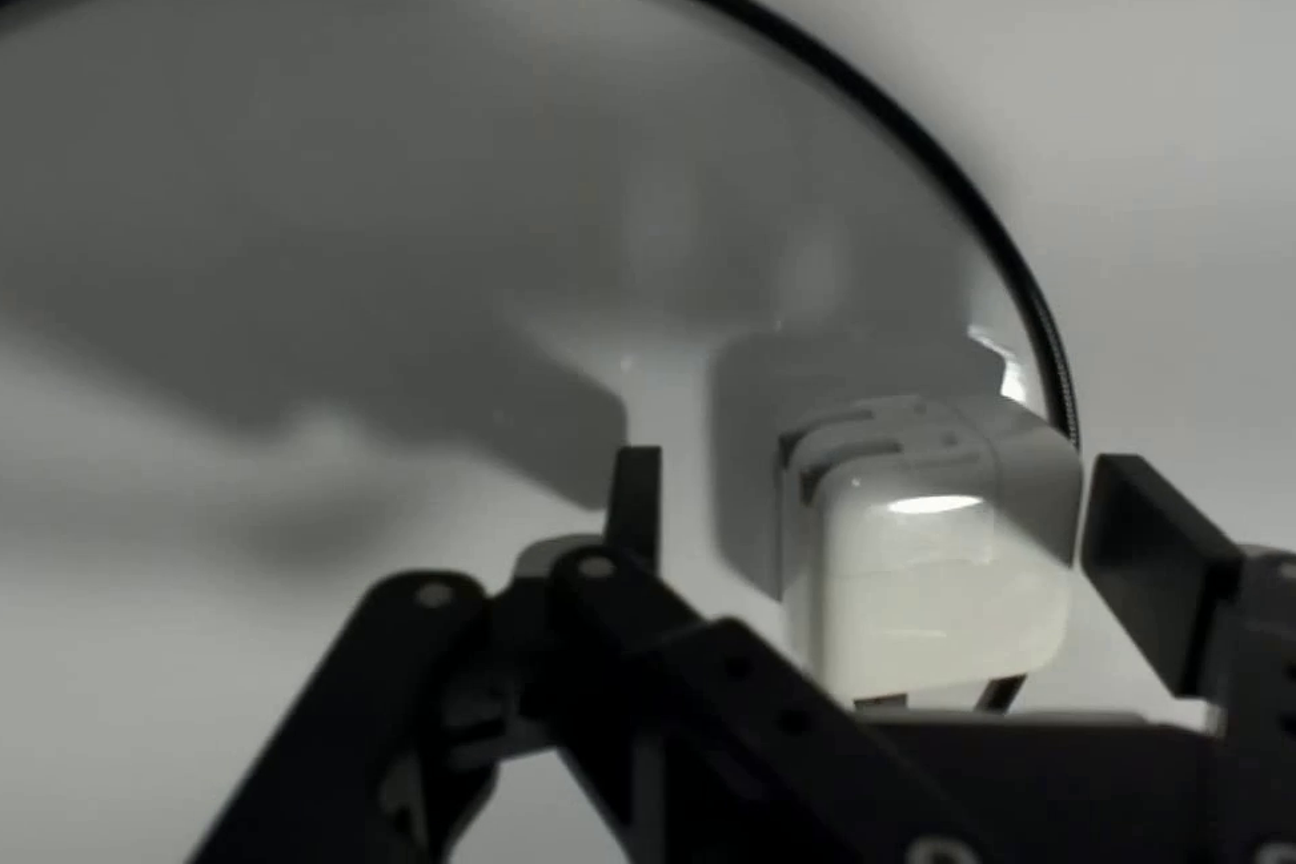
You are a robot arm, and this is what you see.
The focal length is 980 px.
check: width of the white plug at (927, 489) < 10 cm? Yes.
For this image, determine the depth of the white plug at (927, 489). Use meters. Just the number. 0.156
